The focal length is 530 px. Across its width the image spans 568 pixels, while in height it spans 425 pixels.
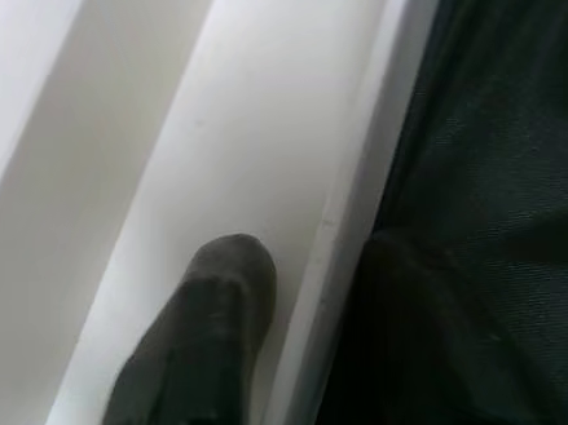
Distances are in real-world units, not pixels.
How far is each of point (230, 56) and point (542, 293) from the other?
94 mm

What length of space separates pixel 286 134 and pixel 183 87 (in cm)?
3.4

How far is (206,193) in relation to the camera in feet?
0.420

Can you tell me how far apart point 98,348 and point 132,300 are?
1.3 centimetres

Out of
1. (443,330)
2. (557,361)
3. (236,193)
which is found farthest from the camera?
(236,193)

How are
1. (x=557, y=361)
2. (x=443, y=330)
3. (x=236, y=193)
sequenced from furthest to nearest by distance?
(x=236, y=193), (x=557, y=361), (x=443, y=330)

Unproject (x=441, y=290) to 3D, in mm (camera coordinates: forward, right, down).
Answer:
(71, 21, 10)

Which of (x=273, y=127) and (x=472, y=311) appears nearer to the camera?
(x=472, y=311)

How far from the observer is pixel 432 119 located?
10.8 centimetres

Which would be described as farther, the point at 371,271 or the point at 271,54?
the point at 271,54

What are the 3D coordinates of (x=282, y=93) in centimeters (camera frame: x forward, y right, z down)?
(13.1, 0.0, -3.0)

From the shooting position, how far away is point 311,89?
127 millimetres

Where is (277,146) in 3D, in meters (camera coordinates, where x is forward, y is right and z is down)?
(0.126, -0.001, -0.016)

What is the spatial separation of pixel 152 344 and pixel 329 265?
2.7 centimetres

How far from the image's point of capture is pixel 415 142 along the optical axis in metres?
0.108

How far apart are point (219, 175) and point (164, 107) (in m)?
0.029

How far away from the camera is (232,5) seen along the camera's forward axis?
0.144 metres

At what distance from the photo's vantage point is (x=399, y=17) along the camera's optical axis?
0.078m

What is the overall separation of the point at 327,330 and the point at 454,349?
0.022 meters

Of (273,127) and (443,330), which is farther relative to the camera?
(273,127)

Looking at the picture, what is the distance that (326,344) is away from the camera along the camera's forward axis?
8.2cm

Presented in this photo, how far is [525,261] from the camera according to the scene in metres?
0.097

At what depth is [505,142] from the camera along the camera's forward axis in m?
0.104
